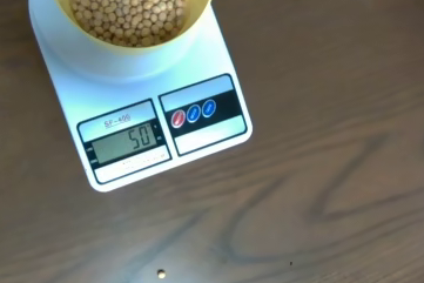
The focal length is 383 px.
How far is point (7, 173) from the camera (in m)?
0.331
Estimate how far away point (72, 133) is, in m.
0.319
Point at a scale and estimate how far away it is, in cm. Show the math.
Location: (68, 88)
Opposite edges: (52, 85), (224, 44)
Span in the image = sqrt((224 - 52)**2 + (85 - 44)**2) = 177 px
Physical span ~ 15.2 cm
Depth = focal length * physical span / span in the image = 383 * 15.2 / 177 = 32.9 cm
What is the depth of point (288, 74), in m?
0.367
